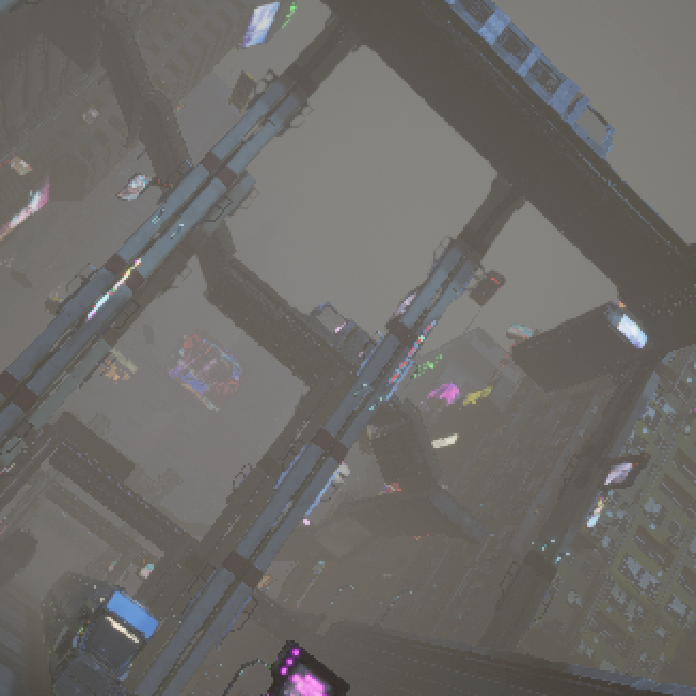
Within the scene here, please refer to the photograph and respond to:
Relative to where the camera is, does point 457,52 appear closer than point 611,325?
Yes

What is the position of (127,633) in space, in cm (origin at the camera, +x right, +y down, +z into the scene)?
(-961, 1245, 2718)

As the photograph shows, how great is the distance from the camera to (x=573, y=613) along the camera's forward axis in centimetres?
5770

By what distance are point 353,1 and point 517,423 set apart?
48.8 m

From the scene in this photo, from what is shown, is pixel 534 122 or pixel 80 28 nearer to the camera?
pixel 534 122

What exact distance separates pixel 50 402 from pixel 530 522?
42347mm

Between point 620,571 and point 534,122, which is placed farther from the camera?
point 620,571

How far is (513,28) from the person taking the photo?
4719 centimetres

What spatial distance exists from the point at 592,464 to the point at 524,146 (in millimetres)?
21009

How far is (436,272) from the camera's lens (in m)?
47.2

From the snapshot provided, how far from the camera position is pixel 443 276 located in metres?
47.3

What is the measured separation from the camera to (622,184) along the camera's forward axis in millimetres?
47157

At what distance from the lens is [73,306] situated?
1424 inches

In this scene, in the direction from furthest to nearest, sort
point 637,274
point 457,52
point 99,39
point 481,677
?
point 99,39, point 637,274, point 457,52, point 481,677

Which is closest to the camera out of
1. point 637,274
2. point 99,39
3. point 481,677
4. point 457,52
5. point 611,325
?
point 481,677

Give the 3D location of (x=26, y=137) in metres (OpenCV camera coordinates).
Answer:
(-36.69, -23.22, 77.72)

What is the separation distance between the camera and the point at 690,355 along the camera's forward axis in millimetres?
70648

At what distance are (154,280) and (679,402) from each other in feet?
165

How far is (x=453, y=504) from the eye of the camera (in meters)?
56.8

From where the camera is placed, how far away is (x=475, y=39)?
1786 inches

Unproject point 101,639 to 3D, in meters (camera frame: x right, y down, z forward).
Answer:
(-11.09, 13.16, 27.93)

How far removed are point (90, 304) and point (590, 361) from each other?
131ft

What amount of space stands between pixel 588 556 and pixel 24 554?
48483 millimetres
